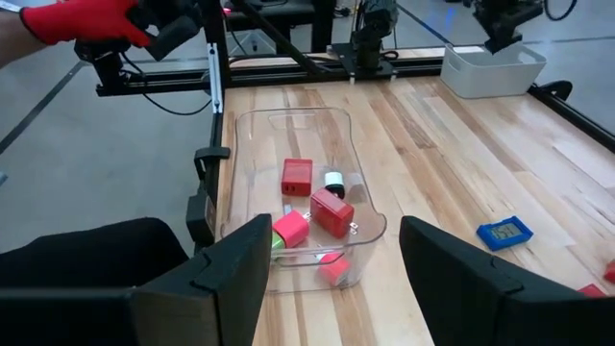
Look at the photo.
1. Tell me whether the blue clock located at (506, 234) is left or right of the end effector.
right
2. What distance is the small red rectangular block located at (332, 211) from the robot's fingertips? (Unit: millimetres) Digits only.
299
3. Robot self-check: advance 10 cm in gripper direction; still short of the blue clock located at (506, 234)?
yes
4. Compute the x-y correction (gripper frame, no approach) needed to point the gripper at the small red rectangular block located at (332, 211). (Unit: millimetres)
right by 20 and down by 131
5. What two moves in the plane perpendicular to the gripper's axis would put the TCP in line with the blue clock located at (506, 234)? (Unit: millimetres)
right by 259 and down by 166
